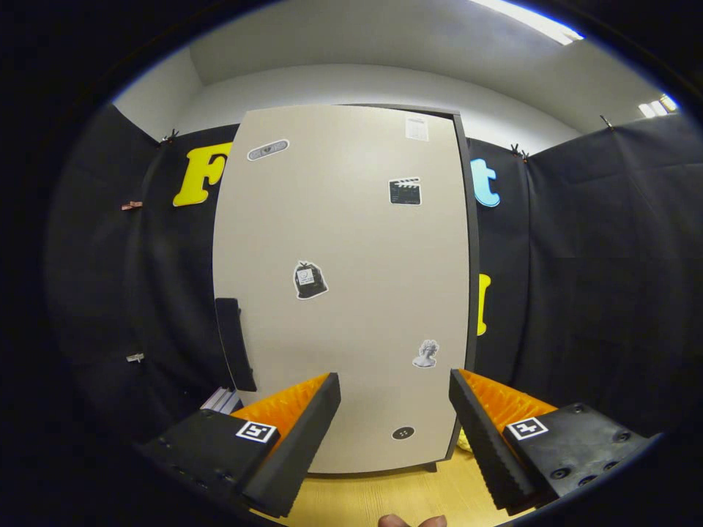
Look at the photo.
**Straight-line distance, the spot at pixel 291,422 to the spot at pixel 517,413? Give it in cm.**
11.2cm

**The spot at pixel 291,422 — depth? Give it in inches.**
3.5in

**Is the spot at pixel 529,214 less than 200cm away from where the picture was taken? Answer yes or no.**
Yes

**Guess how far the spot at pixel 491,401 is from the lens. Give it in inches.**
3.4in

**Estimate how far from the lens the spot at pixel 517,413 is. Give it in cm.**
6.8cm

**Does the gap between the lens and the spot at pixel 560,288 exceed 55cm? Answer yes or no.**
Yes

